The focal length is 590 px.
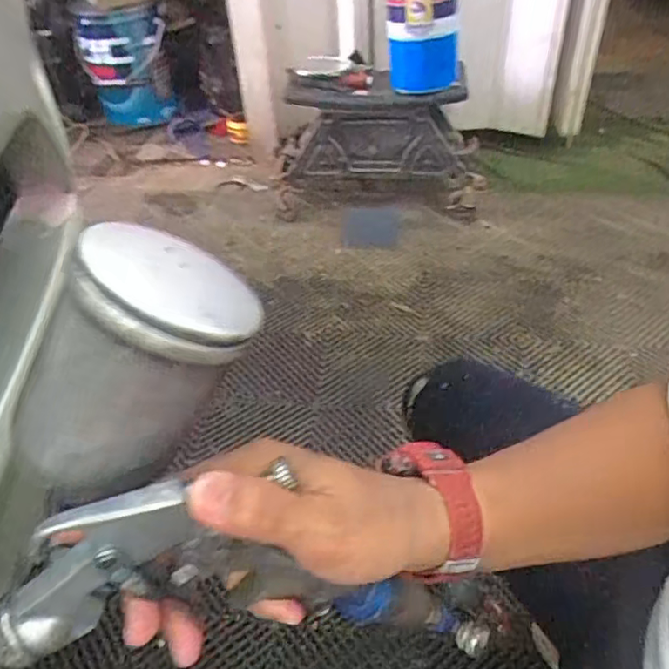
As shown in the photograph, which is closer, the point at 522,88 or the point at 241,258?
the point at 241,258

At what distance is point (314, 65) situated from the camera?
5.033 ft

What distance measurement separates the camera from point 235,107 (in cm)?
201.0

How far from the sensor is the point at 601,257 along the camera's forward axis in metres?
1.420

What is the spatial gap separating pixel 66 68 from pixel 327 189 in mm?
1144

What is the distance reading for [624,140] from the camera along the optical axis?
6.815 ft

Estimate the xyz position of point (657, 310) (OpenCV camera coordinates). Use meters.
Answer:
(0.716, -0.053, 1.312)

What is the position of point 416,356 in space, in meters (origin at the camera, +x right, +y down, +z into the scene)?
(0.173, 0.047, 1.241)

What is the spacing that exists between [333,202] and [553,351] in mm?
725

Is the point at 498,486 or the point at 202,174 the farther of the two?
the point at 202,174

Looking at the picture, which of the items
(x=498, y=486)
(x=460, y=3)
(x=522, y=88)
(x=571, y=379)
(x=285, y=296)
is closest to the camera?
(x=498, y=486)

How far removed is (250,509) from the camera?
0.238 metres

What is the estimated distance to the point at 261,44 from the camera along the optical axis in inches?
61.60

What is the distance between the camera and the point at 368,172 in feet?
5.216

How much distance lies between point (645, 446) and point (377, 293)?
3.342ft

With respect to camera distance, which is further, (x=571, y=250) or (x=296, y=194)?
(x=296, y=194)

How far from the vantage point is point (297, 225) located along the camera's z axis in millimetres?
1614

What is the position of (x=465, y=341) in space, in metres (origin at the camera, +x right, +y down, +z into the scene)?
(0.280, 0.016, 1.263)

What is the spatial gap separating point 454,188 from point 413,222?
16.9 centimetres

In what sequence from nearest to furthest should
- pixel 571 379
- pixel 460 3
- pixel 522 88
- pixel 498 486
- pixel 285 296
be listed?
pixel 498 486
pixel 571 379
pixel 285 296
pixel 460 3
pixel 522 88

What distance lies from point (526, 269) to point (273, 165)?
905 mm

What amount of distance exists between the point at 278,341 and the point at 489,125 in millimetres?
1154

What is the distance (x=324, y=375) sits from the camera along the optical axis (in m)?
1.185
